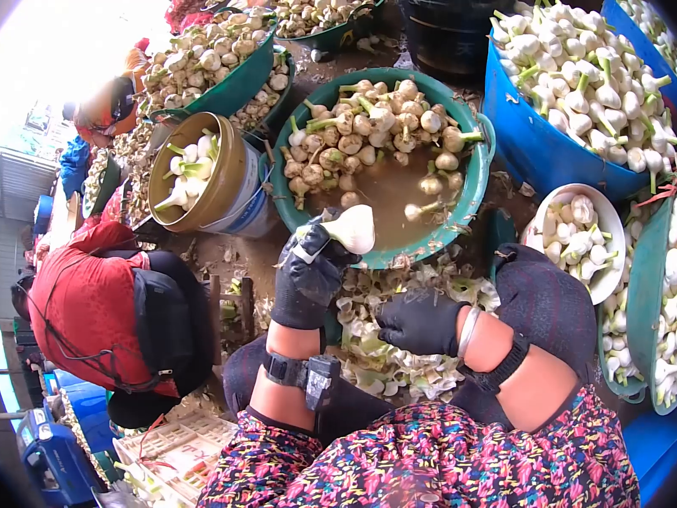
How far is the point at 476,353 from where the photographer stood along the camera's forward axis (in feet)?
0.73

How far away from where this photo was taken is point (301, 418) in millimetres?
278

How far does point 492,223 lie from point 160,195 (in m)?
0.91

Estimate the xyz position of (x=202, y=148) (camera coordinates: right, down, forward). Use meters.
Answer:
(-0.350, -0.271, 0.569)

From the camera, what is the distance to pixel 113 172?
1140 millimetres

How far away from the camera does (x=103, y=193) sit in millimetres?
1058

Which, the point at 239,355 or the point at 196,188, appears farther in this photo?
the point at 196,188

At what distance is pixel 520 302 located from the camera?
0.918 feet

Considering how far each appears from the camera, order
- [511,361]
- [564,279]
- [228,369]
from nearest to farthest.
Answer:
[511,361], [564,279], [228,369]

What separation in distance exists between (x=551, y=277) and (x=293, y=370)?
13.77 inches

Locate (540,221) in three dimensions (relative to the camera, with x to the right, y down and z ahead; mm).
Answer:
(408, -65, 409)

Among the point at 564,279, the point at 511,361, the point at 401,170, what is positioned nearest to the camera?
the point at 511,361

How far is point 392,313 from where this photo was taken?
0.922 feet

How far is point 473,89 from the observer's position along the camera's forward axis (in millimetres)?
677

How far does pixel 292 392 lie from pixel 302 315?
0.10m

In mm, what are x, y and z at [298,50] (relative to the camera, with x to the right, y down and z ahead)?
(-182, -926, 914)

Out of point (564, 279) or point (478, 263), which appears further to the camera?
point (478, 263)

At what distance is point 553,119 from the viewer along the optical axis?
31.0 cm

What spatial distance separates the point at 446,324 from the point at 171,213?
696 millimetres

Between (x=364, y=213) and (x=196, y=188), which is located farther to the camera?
(x=196, y=188)

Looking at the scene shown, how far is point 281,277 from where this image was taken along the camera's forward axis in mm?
299

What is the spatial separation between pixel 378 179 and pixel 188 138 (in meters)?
0.54

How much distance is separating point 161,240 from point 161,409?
719 mm
